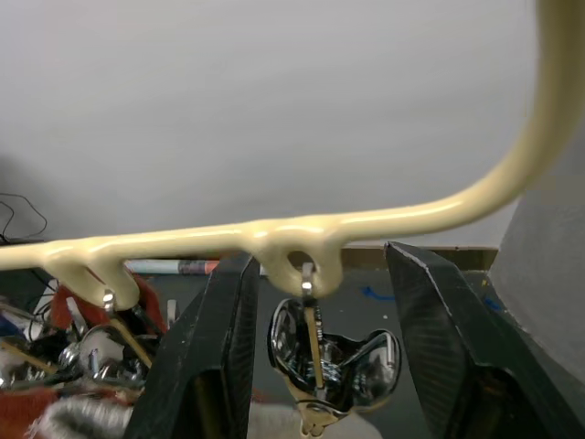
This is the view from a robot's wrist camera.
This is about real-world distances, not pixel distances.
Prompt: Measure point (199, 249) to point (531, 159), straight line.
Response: about 3.3 inches

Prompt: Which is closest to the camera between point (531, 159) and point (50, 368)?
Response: point (531, 159)

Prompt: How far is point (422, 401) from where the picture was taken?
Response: about 3.0 inches

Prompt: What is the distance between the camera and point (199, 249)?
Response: about 4.0 inches

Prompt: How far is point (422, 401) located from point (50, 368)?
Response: about 6.0 inches

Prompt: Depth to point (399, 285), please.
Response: about 3.7 inches

